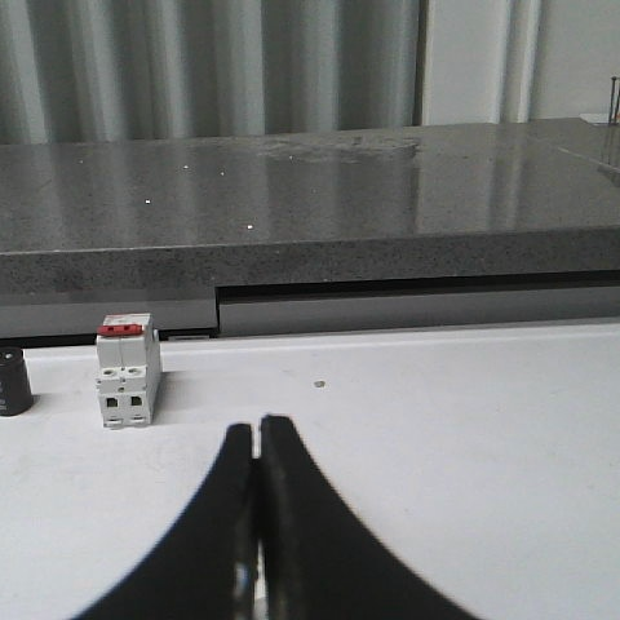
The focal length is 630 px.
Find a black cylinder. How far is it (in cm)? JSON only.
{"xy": [7, 382], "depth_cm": 47.9}
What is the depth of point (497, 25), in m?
1.044
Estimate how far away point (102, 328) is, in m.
0.464
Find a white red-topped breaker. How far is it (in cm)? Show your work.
Pixel: (127, 372)
Edge pixels: (129, 314), (129, 425)
Size in pixels = 425 − 314 = 111 px
Real size ≈ 8.2 cm
Depth = focal length × real size ÷ size in pixels = 630 × 8.2 ÷ 111 = 46.5 cm
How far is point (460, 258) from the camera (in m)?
0.550
